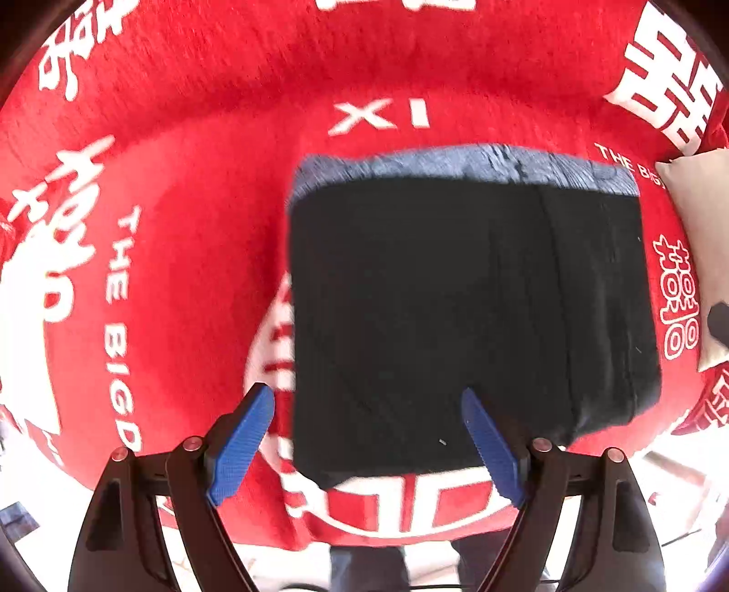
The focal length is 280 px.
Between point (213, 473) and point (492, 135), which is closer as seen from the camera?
point (213, 473)

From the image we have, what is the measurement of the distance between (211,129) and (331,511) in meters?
0.40

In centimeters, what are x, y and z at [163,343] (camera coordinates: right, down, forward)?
(-17.8, 3.1, 19.9)

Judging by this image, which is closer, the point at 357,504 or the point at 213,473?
the point at 213,473

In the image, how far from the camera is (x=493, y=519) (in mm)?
166

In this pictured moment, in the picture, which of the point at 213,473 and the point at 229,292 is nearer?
the point at 213,473

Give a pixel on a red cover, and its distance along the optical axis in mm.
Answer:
[205,205], 223 mm

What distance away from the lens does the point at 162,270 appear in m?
0.21

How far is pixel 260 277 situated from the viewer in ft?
0.70

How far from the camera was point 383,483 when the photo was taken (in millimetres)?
166

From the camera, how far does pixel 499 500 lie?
0.16 meters

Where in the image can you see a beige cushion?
[702,228]

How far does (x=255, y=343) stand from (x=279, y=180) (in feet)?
0.48

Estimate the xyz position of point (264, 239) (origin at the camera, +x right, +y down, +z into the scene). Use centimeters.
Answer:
(-8.4, -5.7, 21.8)

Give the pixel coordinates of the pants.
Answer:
(456, 296)

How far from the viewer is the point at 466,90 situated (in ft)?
0.75

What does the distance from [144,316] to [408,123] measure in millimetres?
310

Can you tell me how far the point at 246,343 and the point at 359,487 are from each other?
137 mm

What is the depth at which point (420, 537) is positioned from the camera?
170mm

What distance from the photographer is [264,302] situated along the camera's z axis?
0.21 m
